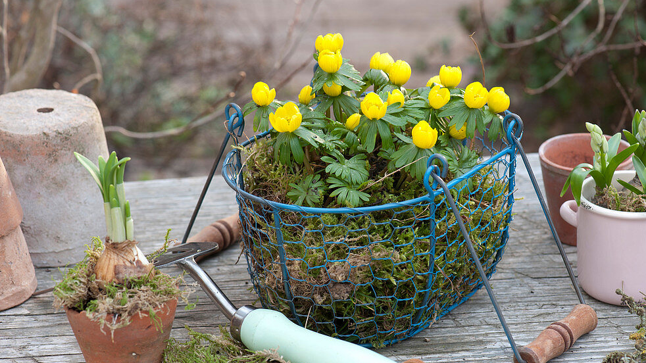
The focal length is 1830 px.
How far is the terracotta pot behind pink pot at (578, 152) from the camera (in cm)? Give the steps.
Opposite edges: (628, 157), (564, 244)
Physical size ≈ 9.9 cm
Size in pixels = √((628 − 564)² + (244 − 157)²) = 108 px
Depth = focal length × physical size / size in pixels = 1830 × 9.9 / 108 = 167.8 cm
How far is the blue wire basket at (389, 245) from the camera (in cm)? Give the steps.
Opposite edges: (221, 172), (514, 172)
Physical size ≈ 24.0 cm
Size in pixels = 514 − 221 = 293 px
Depth = focal length × physical size / size in pixels = 1830 × 24.0 / 293 = 149.9 cm
